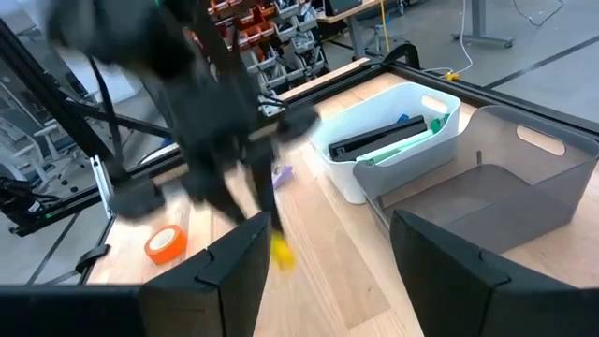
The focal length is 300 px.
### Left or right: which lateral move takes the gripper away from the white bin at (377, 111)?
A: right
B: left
B

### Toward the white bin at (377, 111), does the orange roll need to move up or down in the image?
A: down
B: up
B

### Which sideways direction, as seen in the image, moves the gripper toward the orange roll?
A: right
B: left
B

